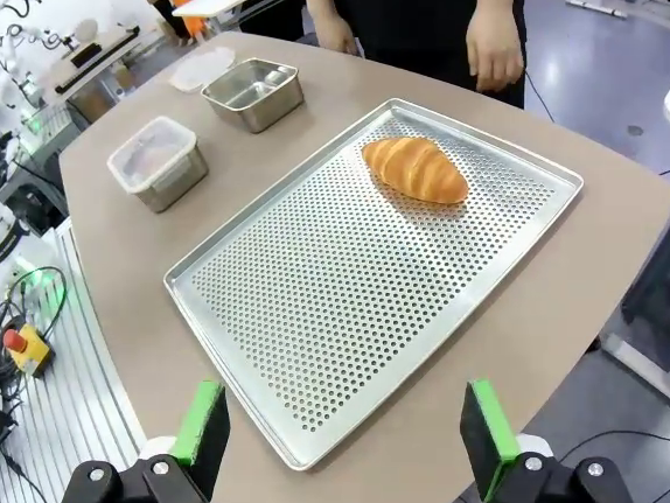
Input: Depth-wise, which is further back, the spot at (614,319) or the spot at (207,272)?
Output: That's the spot at (614,319).
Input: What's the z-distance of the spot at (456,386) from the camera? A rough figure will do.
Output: It's about 32 cm away.
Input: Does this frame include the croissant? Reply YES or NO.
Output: YES
